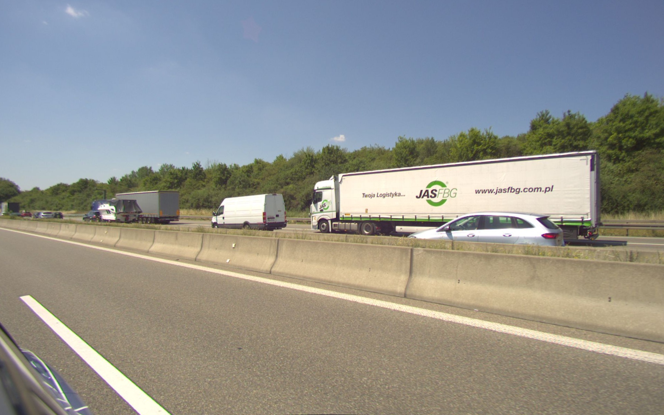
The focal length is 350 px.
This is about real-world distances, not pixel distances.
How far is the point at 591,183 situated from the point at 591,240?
25.6 ft

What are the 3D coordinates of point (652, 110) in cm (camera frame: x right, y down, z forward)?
(2897, -830, 3067)

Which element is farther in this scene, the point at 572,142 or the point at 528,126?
the point at 528,126

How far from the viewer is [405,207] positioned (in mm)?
19694

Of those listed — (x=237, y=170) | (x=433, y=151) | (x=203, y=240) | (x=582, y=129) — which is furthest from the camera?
(x=237, y=170)

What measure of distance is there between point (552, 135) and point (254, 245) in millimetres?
38765

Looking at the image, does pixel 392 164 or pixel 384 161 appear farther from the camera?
pixel 384 161

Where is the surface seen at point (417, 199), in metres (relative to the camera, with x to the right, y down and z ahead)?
(5.07, -0.39, 19.19)

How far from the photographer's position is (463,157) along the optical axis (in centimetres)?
4154

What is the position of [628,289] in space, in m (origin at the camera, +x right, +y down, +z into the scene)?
(3.52, 0.94, 4.03)

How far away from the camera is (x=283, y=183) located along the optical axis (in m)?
57.0

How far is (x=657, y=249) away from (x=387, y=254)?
5218 mm

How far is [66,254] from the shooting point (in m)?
12.7

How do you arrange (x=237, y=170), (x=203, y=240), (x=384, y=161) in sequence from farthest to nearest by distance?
1. (x=237, y=170)
2. (x=384, y=161)
3. (x=203, y=240)

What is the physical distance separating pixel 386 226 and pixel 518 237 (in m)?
12.4

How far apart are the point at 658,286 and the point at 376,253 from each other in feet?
12.3

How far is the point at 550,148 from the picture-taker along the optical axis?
114ft

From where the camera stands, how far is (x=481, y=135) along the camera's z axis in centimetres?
4148

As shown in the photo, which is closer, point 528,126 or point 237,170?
point 528,126

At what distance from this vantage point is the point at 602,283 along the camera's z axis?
13.9ft

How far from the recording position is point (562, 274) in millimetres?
4493

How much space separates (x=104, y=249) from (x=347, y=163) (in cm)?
4294

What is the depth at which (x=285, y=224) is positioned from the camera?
2270 cm
